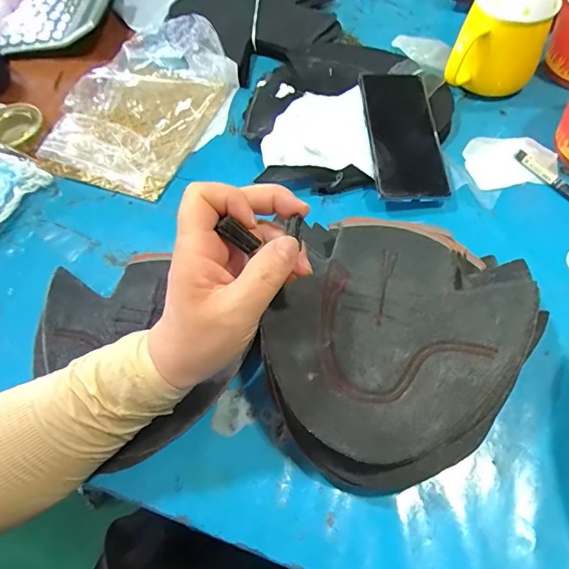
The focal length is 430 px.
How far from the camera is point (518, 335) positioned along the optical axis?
284 mm

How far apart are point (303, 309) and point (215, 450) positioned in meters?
0.127

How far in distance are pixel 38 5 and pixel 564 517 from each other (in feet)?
3.228

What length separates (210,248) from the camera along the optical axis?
0.242 metres

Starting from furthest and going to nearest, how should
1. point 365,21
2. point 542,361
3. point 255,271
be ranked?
point 365,21
point 542,361
point 255,271

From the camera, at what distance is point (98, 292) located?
39.6 centimetres

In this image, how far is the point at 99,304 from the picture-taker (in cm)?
38.5

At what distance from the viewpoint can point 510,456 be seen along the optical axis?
30.6 cm

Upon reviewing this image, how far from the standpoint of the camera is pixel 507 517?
287 mm

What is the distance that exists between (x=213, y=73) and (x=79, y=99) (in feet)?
0.548

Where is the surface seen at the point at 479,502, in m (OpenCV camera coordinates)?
(0.135, 0.151, 0.293)

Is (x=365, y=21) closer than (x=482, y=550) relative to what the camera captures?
No

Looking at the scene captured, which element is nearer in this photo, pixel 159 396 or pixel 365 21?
pixel 159 396

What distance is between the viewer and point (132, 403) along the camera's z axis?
26.2 cm

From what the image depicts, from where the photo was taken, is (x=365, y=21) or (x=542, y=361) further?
(x=365, y=21)

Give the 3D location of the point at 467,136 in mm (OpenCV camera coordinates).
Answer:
(203, -164, 475)

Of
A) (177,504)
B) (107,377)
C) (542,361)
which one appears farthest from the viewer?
(542,361)

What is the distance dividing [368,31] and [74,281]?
502 mm

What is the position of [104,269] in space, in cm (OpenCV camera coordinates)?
(-17.2, -1.4, 41.4)

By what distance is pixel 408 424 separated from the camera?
265mm

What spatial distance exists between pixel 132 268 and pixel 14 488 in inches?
7.95

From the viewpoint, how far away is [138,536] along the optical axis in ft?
1.404

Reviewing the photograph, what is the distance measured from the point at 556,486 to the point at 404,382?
0.444 ft
